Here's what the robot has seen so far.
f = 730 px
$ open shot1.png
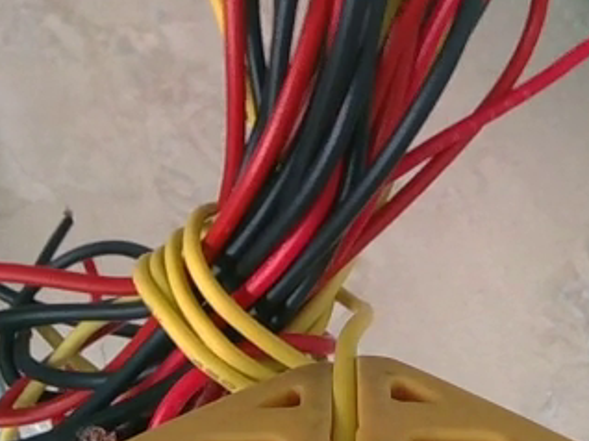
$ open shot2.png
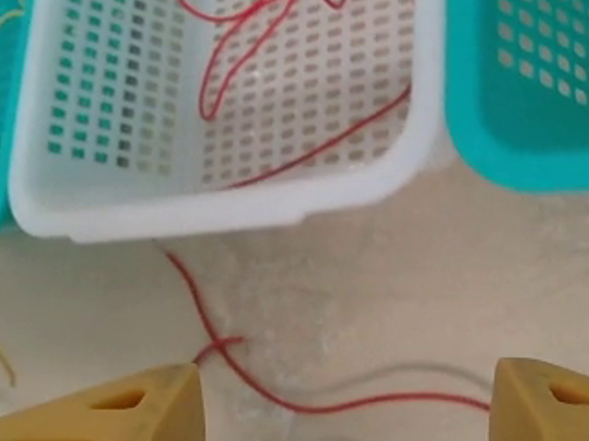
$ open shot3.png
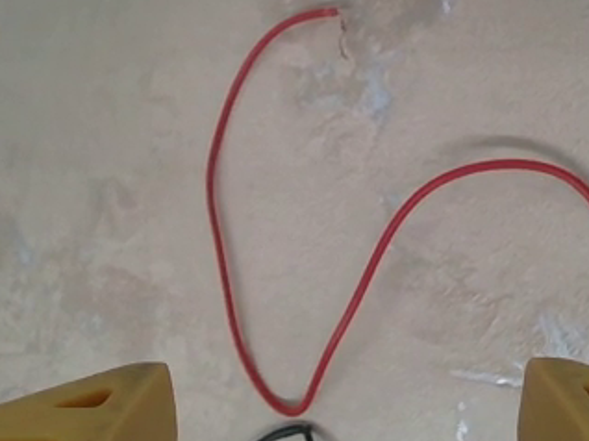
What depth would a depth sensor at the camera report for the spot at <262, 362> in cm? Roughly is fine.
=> 30
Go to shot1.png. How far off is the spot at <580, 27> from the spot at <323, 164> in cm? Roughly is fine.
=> 39
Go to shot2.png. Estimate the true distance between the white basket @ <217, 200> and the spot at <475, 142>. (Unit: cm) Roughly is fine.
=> 12
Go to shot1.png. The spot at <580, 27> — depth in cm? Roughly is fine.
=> 44
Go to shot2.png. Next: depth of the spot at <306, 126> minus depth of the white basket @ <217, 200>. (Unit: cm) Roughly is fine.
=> 11
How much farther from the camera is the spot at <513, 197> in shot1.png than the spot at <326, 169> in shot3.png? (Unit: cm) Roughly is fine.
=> 13
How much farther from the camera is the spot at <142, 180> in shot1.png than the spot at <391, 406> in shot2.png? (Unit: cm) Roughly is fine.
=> 10
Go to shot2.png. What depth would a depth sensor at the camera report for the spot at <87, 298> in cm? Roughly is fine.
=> 52
